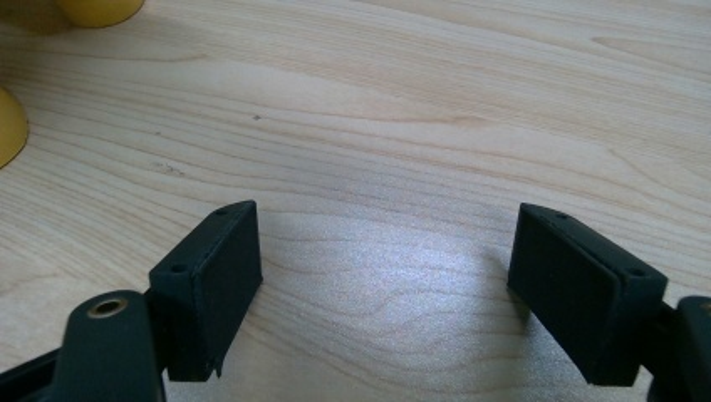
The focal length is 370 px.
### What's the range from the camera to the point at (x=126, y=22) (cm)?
That's 16.1 centimeters.

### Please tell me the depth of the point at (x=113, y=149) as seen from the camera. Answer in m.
Estimated at 0.126 meters.

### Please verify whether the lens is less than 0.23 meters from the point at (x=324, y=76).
Yes

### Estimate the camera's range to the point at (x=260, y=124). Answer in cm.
Depth: 13.2 centimeters.

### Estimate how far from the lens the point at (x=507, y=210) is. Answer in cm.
Roughly 11.5 centimeters from the viewpoint.

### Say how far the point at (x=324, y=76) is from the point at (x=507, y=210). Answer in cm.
I'd say 8.5 centimeters.

